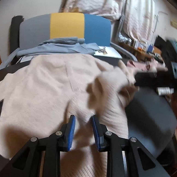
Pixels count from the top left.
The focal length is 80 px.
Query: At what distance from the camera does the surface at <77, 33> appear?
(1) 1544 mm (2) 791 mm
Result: (2)
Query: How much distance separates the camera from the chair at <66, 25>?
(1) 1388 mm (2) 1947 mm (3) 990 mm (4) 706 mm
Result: (4)
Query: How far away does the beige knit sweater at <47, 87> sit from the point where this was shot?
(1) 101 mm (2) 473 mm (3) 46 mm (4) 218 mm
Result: (4)
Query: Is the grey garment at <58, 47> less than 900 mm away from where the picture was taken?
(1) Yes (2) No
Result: (1)
